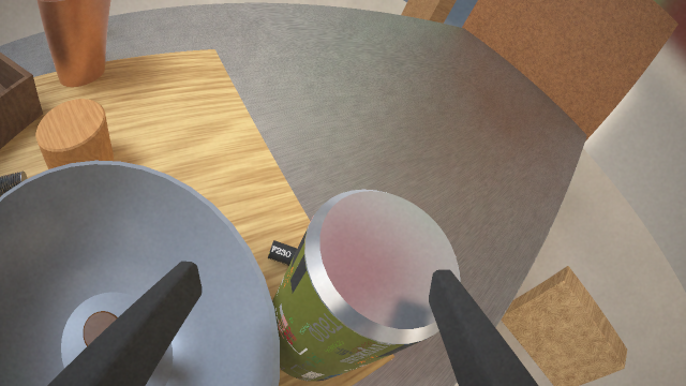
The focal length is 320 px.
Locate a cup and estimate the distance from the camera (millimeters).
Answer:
(76, 38), 210 millimeters

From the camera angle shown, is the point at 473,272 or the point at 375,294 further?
the point at 473,272

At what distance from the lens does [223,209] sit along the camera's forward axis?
23.8cm

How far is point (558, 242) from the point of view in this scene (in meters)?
1.614

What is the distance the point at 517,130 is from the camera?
23.03 inches

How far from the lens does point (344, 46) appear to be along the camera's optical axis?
521mm

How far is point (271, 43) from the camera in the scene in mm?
441

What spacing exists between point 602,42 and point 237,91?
3.876 ft

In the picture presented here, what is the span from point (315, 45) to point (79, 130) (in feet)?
1.302

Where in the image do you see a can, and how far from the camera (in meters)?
(359,284), 0.100 meters

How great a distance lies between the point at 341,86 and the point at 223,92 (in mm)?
167

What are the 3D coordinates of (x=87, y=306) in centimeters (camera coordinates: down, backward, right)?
(7.2, -14.7, -16.4)

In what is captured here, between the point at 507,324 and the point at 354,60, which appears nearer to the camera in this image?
the point at 354,60

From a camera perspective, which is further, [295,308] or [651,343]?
[651,343]

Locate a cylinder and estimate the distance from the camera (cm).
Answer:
(74, 134), 17.0 cm

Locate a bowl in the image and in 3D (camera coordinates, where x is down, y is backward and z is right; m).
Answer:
(112, 258), at (0.043, -0.166, -0.152)

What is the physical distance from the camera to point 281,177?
0.919ft

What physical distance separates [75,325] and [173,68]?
11.97 inches

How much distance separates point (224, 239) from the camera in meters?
0.161

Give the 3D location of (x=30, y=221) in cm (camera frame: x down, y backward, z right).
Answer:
(1.7, -12.5, -19.0)

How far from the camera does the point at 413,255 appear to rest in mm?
116
